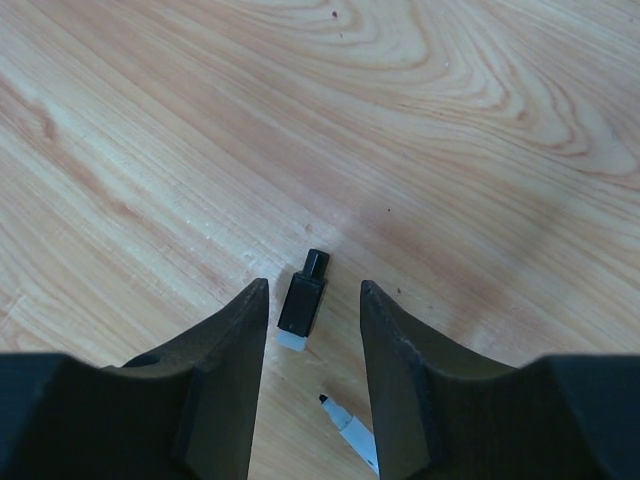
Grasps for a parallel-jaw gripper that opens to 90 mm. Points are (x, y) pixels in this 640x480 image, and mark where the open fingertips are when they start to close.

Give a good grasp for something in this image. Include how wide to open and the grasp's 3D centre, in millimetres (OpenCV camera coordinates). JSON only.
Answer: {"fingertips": [[265, 282], [347, 312]], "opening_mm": 36, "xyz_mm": [-4, 25, 161]}

